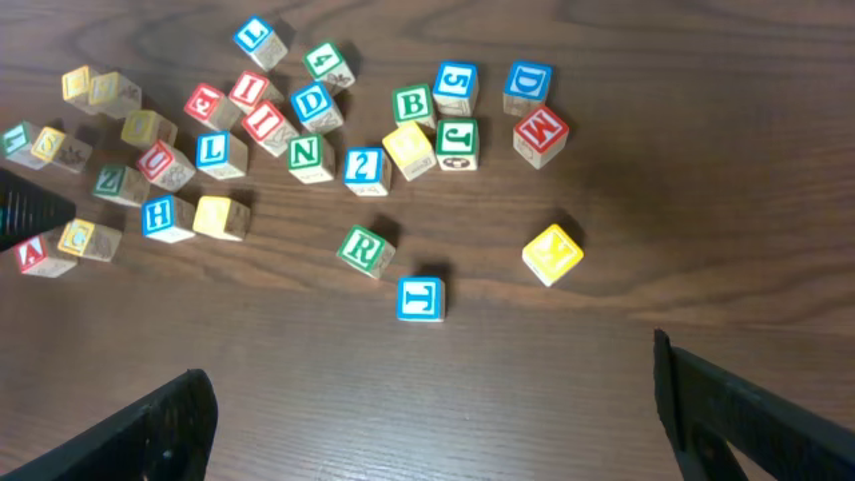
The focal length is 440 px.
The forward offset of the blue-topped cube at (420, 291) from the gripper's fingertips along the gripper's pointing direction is 19.5 cm.
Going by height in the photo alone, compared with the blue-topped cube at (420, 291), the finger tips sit lower.
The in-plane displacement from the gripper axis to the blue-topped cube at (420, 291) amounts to 0.4 cm left and 9.2 cm down.
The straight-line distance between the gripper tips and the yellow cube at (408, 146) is 26.7 cm.
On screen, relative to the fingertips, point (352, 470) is lower.
